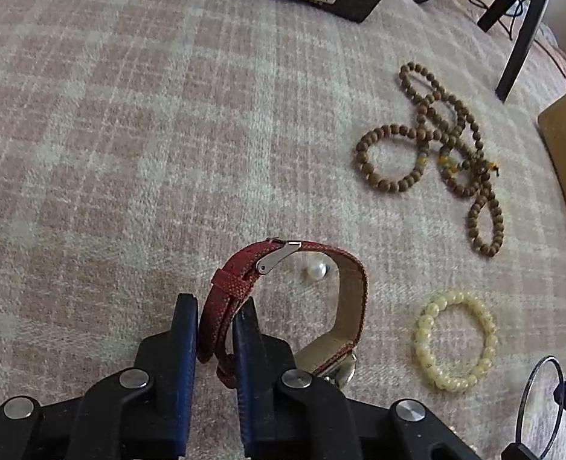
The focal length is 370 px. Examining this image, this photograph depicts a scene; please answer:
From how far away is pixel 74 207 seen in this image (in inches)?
5.41

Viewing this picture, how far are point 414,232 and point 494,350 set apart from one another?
0.294 feet

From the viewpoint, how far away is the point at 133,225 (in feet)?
0.47

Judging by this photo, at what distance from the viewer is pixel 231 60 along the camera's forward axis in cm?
19.4

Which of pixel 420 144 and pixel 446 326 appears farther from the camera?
pixel 420 144

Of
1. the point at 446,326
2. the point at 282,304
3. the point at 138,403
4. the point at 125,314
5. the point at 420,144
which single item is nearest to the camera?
the point at 138,403

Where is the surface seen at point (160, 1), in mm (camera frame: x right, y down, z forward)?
(-72, -146, 195)

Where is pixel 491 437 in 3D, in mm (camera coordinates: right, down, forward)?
(133, 124, 175)

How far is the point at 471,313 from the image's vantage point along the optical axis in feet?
0.64

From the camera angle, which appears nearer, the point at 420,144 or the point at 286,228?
the point at 286,228

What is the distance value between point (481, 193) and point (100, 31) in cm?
26.0

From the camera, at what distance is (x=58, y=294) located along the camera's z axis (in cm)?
12.5

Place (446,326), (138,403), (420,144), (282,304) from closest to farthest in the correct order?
(138,403)
(282,304)
(446,326)
(420,144)

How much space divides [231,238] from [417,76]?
0.643 feet

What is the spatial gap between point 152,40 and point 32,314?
0.16 m

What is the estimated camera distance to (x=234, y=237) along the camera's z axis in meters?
0.16

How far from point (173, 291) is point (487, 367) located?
0.18 m

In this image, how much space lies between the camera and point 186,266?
0.15 metres

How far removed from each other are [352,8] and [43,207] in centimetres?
24.7

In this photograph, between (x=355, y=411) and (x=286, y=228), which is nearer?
(x=355, y=411)

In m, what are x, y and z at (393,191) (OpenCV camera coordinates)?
(0.061, -0.020, 0.199)

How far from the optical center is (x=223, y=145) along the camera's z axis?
17.3 centimetres

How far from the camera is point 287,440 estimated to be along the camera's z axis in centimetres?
6.9
